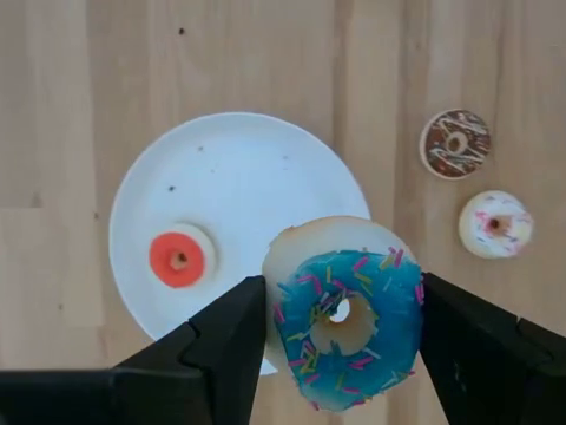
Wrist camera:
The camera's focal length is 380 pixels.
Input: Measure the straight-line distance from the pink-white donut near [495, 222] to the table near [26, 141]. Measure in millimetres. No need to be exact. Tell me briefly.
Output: roughly 358 millimetres
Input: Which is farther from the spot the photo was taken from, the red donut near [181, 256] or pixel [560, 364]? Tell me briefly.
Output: The red donut near [181, 256] is the farther one.
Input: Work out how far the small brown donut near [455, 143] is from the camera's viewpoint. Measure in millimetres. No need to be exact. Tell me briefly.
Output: Estimated at 259 millimetres.
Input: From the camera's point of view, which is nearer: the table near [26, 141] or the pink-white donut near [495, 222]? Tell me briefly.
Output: The pink-white donut, it seems.
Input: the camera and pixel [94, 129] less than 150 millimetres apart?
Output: no
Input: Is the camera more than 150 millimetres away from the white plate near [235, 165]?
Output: yes
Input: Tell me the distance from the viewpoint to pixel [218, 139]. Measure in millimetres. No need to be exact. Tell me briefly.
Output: It's 286 millimetres away.
